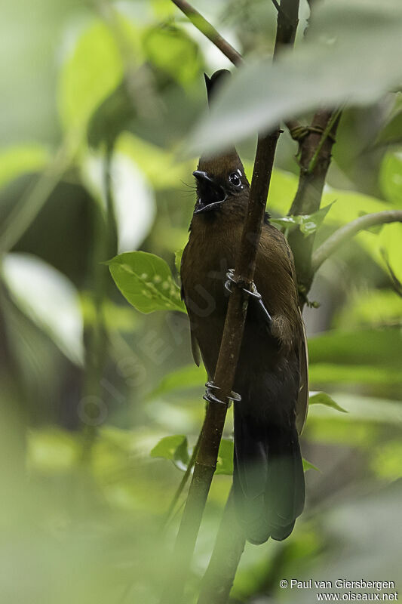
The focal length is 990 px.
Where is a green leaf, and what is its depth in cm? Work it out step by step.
Location: (88, 75)
Opposite edges: (69, 128), (107, 26)
Span in the image = sqrt((107 - 69)**2 + (128 - 26)**2) = 109 px
Real span ~ 8.2 cm
Distance = focal length * real span / span in the image = 990 * 8.2 / 109 = 74.5 cm
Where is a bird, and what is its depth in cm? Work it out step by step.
Location: (259, 345)
Opposite edges: (207, 77), (282, 537)
Span in the image = sqrt((282 - 207)**2 + (537 - 77)**2) = 466 px
Real span ~ 31.3 cm
Distance = focal length * real span / span in the image = 990 * 31.3 / 466 = 66.5 cm
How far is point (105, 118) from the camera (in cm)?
79.0
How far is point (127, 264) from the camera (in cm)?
54.8
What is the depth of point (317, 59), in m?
0.33
